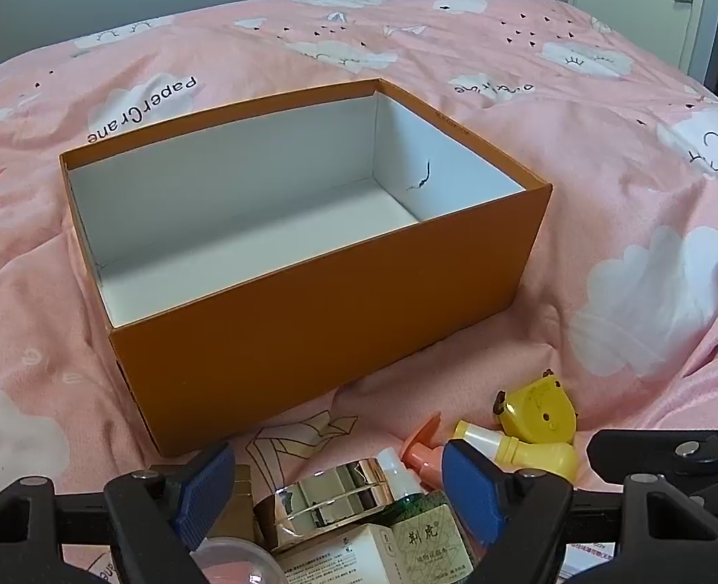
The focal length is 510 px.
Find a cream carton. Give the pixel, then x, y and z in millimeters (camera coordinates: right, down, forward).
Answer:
[342,565], at (-7, 132, 223)

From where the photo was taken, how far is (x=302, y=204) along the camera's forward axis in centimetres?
48.1

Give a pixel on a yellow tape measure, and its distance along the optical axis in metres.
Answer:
[538,410], 0.317 metres

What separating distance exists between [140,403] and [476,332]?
0.243 metres

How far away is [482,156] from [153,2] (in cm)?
191.9

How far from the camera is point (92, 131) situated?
0.612 m

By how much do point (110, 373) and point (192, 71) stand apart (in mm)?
492

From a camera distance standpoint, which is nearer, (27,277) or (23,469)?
(23,469)

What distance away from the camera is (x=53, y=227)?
411 mm

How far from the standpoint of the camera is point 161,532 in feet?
0.245

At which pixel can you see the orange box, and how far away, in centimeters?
(322, 309), 27.6 centimeters

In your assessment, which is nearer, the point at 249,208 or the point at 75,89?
the point at 249,208

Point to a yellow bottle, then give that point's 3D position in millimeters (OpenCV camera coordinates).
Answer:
(531,454), at (105, 96, 285)

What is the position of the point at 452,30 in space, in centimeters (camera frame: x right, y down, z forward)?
(20.9, -57.4, 100.9)

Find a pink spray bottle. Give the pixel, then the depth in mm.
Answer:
(421,454), 296 mm

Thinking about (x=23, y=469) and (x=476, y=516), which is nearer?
(x=476, y=516)

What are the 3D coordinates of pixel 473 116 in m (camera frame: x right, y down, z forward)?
(0.121, -0.186, 0.510)

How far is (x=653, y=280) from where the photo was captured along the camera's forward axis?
33.0 cm

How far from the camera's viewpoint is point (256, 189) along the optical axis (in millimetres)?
453

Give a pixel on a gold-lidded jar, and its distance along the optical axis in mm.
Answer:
(331, 496), 242 mm

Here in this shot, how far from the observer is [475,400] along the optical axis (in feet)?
1.074

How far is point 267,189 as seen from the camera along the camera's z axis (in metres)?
0.460

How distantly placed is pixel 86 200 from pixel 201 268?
0.112 meters
